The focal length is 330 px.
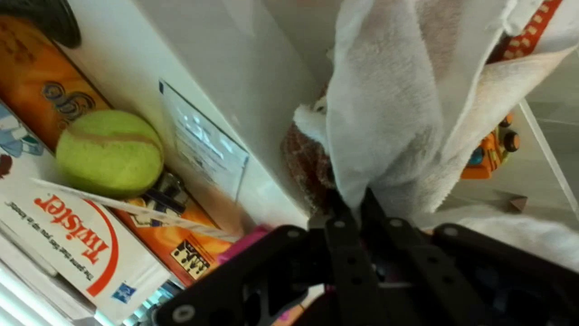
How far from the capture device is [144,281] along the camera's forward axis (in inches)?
10.00

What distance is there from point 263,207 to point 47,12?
0.558 feet

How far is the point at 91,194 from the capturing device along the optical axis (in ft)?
0.64

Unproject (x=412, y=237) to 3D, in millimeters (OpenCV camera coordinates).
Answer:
(43, 25, 117)

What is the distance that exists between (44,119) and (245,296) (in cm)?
23.1

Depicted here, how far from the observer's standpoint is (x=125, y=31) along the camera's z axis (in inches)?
6.51

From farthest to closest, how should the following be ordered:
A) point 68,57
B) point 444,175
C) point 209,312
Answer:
point 68,57 → point 444,175 → point 209,312

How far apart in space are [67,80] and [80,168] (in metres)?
0.09

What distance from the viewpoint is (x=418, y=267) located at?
9.5 centimetres

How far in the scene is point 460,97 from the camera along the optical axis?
127 mm

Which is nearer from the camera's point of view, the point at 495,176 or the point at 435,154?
the point at 435,154

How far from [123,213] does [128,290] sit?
57mm

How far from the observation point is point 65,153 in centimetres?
19.9

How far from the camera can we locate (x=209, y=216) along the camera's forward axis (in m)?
0.30

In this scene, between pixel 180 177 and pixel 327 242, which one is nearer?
pixel 327 242

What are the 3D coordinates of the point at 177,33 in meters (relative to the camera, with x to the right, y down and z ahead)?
(-0.053, -0.061, 0.152)

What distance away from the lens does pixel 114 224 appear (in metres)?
0.24

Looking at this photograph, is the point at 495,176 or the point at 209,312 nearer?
the point at 209,312

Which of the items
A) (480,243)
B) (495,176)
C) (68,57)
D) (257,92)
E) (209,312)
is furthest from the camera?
(495,176)

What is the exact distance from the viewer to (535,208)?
1.730 ft

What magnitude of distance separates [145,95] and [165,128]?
0.079 feet

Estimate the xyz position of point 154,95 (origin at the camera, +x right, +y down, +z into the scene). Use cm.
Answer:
(-8.1, -4.1, 19.4)

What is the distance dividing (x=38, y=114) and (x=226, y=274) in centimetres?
22.4
